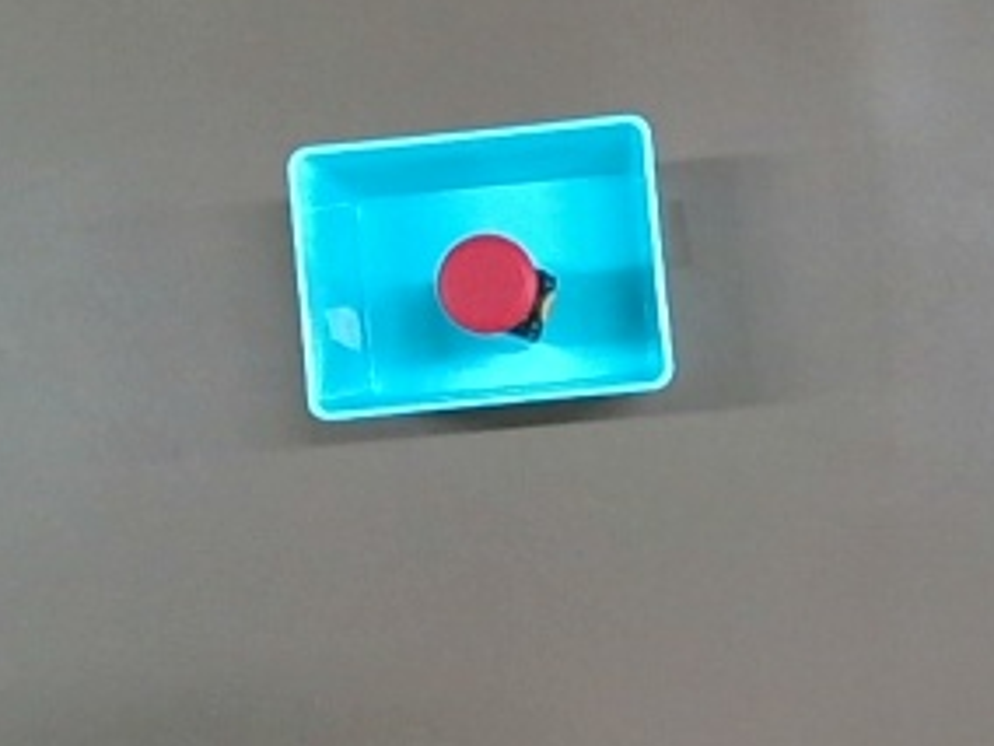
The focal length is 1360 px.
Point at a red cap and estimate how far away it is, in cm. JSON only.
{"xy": [484, 285], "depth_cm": 52.2}
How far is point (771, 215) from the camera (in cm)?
59.9
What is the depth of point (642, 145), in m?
0.542
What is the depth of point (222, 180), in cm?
60.6
